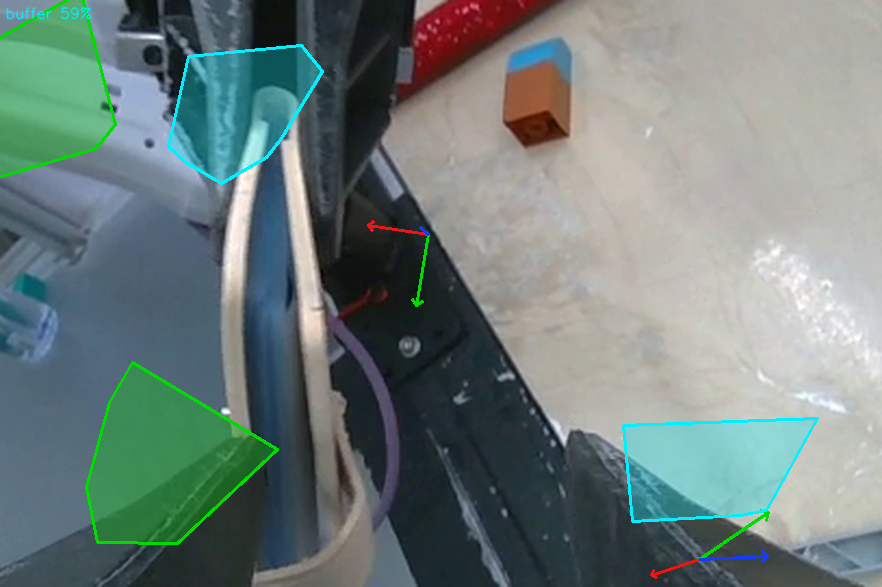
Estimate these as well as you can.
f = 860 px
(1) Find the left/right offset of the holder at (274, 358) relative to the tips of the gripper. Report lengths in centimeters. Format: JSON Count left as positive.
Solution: {"left_cm": 2.2}
